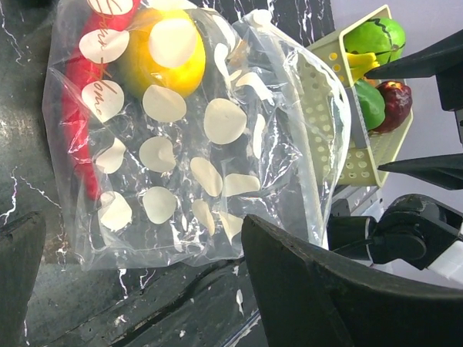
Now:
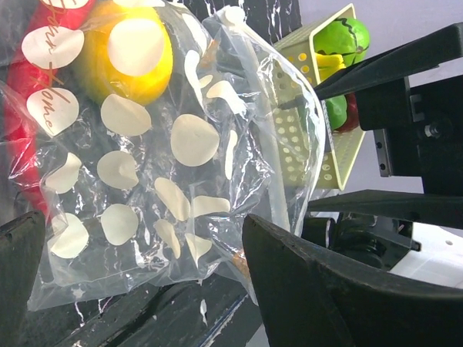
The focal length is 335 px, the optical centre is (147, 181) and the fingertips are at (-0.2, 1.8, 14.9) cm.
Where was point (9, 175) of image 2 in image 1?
[68, 150]
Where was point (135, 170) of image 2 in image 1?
[173, 154]
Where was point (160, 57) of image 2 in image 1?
[193, 50]
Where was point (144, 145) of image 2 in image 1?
[180, 130]
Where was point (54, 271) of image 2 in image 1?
[104, 237]
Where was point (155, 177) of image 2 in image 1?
[191, 158]
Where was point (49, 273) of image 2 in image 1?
[100, 238]
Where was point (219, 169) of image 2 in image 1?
[248, 149]
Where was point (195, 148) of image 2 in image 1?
[225, 128]
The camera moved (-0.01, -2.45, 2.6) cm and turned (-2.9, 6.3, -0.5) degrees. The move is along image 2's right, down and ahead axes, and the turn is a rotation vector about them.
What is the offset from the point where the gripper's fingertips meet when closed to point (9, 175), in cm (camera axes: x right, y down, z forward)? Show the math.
Same point in image 1: (68, 150)
Lens distortion: small
With the camera's turn undone = (68, 150) rotated by (2.9, -6.3, 0.5) degrees = (28, 131)
Parallax in y = 131 - 175 = -44 px
Pixels from centre = 131 - 181 = -50 px
Depth = (focal length * move down - pixels from centre * move ahead) / parallax = (335 * (-2.45) - (-50) * 2.6) / (-44) = (-820.75 - (-130)) / (-44) = -690.75 / (-44) = 15.7 cm
Right of the camera = (x - centre x) * depth / focal length = (9 - 147) * 15.7 / 335 = -6.5 cm
Down from the camera = (y - centre y) * depth / focal length = (175 - 181) * 15.7 / 335 = -0.3 cm
From the fingertips = (right, down, depth) - fingertips = (-6.5, -0.3, 15.7) - (-0.2, 1.8, 14.9) = (-6.3, -2.1, 0.8) cm
Between the fingers? no
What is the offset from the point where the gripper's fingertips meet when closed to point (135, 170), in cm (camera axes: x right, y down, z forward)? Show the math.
Same point in image 1: (173, 154)
Lens distortion: small
With the camera's turn undone = (173, 154) rotated by (2.9, -6.3, 0.5) degrees = (136, 137)
Parallax in y = 137 - 170 = -33 px
Pixels from centre = 137 - 181 = -44 px
Depth = (focal length * move down - pixels from centre * move ahead) / parallax = (335 * (-2.45) - (-44) * 2.6) / (-33) = (-820.75 - (-114.4)) / (-33) = -706.35 / (-33) = 21.4 cm
Right of the camera = (x - centre x) * depth / focal length = (135 - 147) * 21.4 / 335 = -0.8 cm
Down from the camera = (y - centre y) * depth / focal length = (170 - 181) * 21.4 / 335 = -0.7 cm
From the fingertips = (right, down, depth) - fingertips = (-0.8, -0.7, 21.4) - (-0.2, 1.8, 14.9) = (-0.6, -2.5, 6.5) cm
Between the fingers? no
